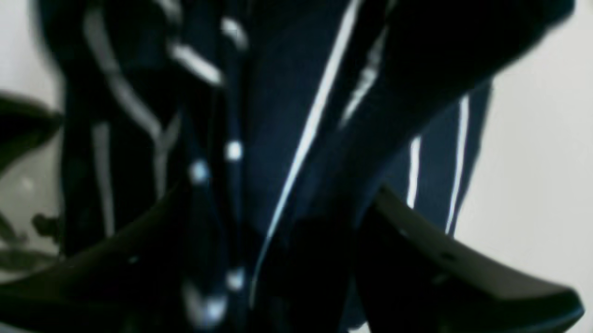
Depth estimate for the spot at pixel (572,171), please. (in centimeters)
around 22.5 centimeters

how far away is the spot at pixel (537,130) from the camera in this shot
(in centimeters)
around 20.9 centimeters

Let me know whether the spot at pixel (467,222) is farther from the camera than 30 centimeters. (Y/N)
N

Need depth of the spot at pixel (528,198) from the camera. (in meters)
around 0.222 meters

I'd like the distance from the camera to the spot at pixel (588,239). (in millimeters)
around 245 millimeters

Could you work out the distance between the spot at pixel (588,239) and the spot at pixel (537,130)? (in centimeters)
around 13.9 centimeters

